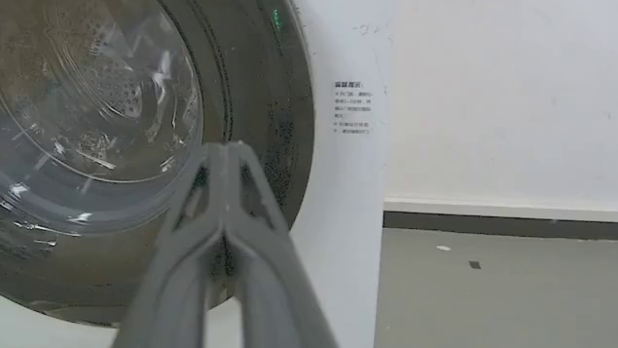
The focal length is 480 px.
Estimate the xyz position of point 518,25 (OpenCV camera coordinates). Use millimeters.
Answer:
(331, -239, 818)

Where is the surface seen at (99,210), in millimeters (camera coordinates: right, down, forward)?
(-230, 42, 500)

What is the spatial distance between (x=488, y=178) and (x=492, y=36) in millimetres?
273

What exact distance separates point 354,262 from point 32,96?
36.9 centimetres

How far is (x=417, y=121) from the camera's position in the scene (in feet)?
2.998

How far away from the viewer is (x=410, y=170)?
0.967 metres

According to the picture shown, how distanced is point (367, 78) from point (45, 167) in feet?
1.199

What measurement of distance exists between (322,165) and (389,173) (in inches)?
22.30

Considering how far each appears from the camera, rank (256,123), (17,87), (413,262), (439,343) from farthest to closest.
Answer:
1. (413,262)
2. (439,343)
3. (17,87)
4. (256,123)

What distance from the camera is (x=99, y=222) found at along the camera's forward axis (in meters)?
0.494

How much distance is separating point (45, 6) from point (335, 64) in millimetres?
274

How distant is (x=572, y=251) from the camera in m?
1.006

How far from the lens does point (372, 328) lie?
51.5 centimetres

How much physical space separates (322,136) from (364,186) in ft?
0.191

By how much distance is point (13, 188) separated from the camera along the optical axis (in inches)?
19.20

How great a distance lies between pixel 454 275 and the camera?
94.6cm

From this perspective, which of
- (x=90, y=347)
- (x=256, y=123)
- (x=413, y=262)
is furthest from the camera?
(x=413, y=262)

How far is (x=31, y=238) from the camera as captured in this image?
47.3 centimetres

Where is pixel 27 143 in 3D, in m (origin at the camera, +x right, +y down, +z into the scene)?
(-0.312, -0.031, 0.485)

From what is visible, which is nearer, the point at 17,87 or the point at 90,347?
the point at 17,87

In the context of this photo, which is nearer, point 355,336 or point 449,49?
point 355,336

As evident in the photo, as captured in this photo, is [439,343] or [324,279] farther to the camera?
[439,343]

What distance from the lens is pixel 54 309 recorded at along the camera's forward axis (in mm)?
489
